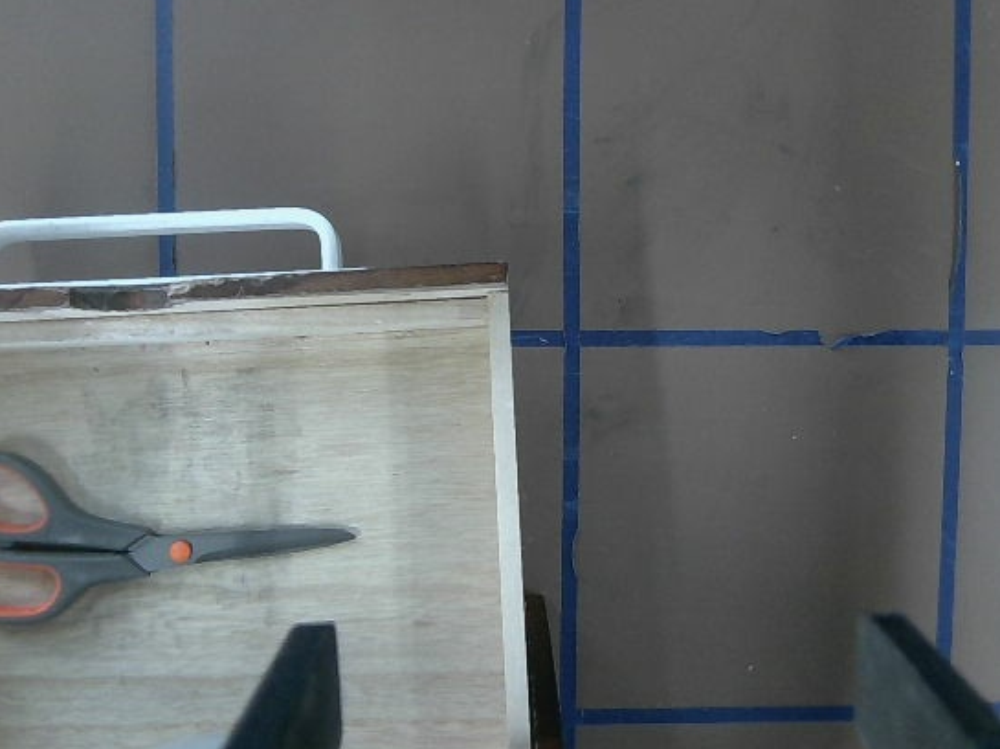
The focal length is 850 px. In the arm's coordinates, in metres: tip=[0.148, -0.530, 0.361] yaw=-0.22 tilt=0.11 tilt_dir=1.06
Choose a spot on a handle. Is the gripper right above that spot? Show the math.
Handle: pixel (4, 496)
Going straight down, the gripper lands at: (536, 421)
Gap right in the image ≈ -0.253 m
Gap up in the image ≈ -0.015 m
Image right, in the arm's axes = (cos(yaw), sin(yaw)) = (cos(-0.22), sin(-0.22)) = (0.976, -0.218)
Image up, in the arm's axes = (-sin(yaw), cos(yaw)) = (0.218, 0.976)
Move = gap right × image right + gap up × image up = -0.253 × (0.976, -0.218) + (-0.015) × (0.218, 0.976) = (-0.250, 0.041) m
Target = tip + move = (0.148, -0.530) + (-0.250, 0.041) = (-0.102, -0.489) m
Length of the move = √((-0.250)² + 0.041²) = 0.253 m
Lined up (within 0.02 m)? 0.253 ≥ 0.02, so no
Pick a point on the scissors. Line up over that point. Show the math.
Scissors: pixel (54, 551)
Going straight down, the gripper lands at: (536, 421)
Gap right in the image ≈ -0.228 m
Gap up in the image ≈ -0.040 m
Image right, in the arm's axes = (cos(yaw), sin(yaw)) = (cos(-0.22), sin(-0.22)) = (0.976, -0.218)
Image up, in the arm's axes = (-sin(yaw), cos(yaw)) = (0.218, 0.976)
Move = gap right × image right + gap up × image up = -0.228 × (0.976, -0.218) + (-0.040) × (0.218, 0.976) = (-0.231, 0.011) m
Target = tip + move = (0.148, -0.530) + (-0.231, 0.011) = (-0.083, -0.519) m
Length of the move = √((-0.231)² + 0.011²) = 0.231 m
Lined up already (within 0.02 m)? 0.231 ≥ 0.02, so no
